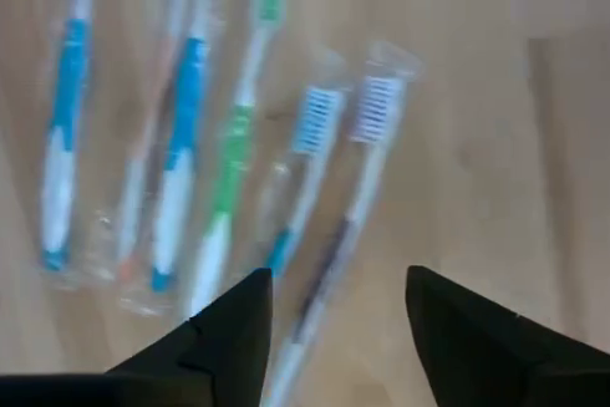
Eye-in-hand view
Aligning the fingers with the wrapped toothbrushes at (230, 184), as seen in the wrist camera, takes a vertical move of 0.003 meters up.
In this image, the wrapped toothbrushes at (230, 184) sit on the gripper's left.
From the look of it, the wrapped toothbrushes at (230, 184) are 0.192 meters from the camera.
